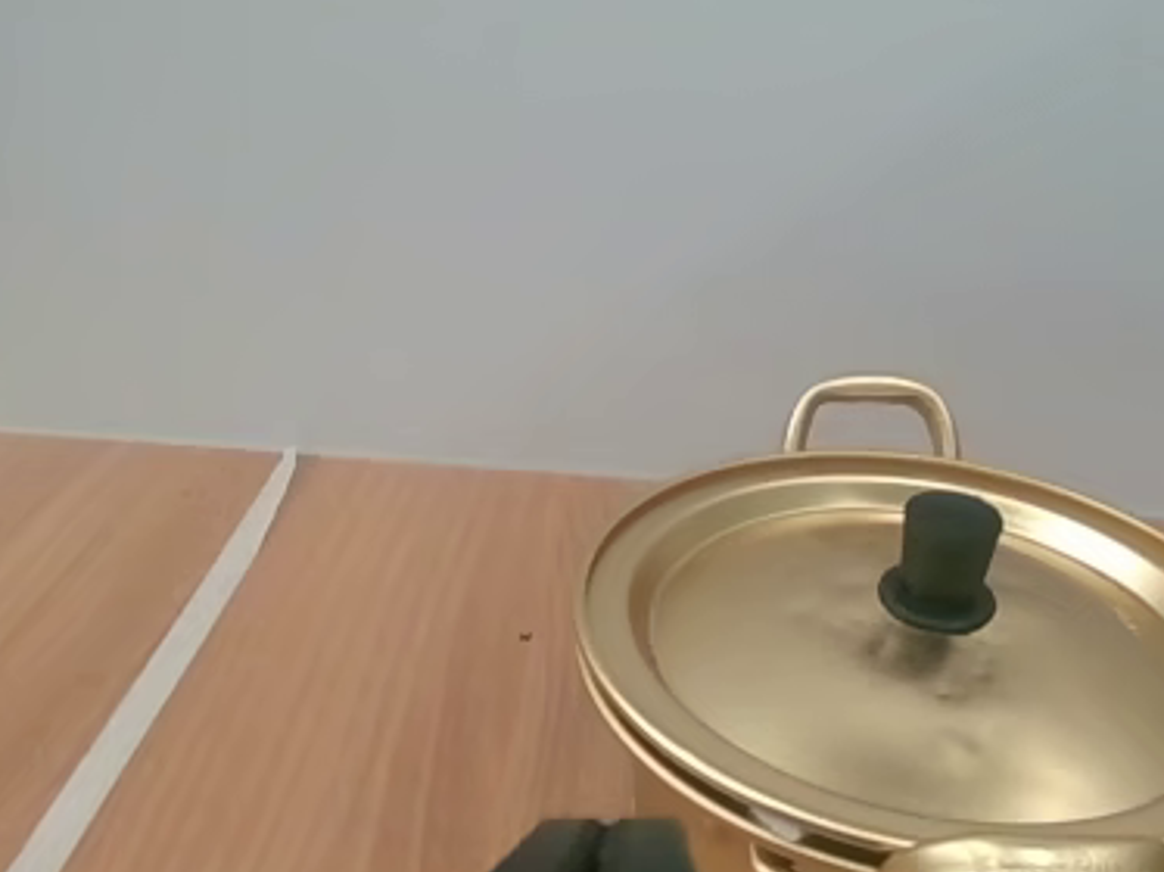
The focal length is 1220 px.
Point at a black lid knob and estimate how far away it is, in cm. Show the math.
Pixel: (938, 587)
Edge pixels: (932, 631), (951, 493)
Span in pixels = √((951 - 932)² + (631 - 493)²) = 139 px
Physical span ≈ 3.2 cm
Depth = focal length × physical span / span in pixels = 1220 × 3.2 / 139 = 28.1 cm
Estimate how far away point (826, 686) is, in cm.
26.0
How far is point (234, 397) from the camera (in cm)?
48.1
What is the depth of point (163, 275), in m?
0.455
